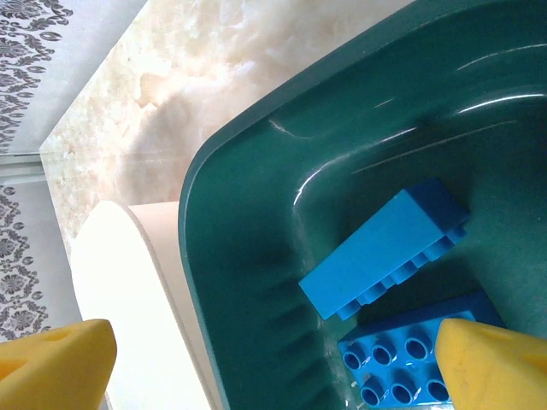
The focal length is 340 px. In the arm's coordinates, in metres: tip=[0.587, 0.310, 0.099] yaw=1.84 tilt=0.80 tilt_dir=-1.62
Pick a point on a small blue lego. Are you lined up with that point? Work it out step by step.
Small blue lego: pixel (388, 354)
Going straight down, the gripper lands at: (362, 283)
Gap right in the picture ≈ 0.009 m
Gap up in the picture ≈ -0.032 m
Picture right, in the arm's axes = (cos(yaw), sin(yaw)) = (cos(1.84), sin(1.84)) = (-0.266, 0.964)
Picture up, in the arm's axes = (-sin(yaw), cos(yaw)) = (-0.964, -0.266)
Move = gap right × picture right + gap up × picture up = 0.009 × (-0.266, 0.964) + (-0.032) × (-0.964, -0.266) = (0.028, 0.017) m
Target = tip + move = (0.587, 0.310) + (0.028, 0.017) = (0.615, 0.327) m
Distance to move = √(0.028² + 0.017²) = 0.033 m
Lined up (within 0.02 m)? 0.033 ≥ 0.02, so no
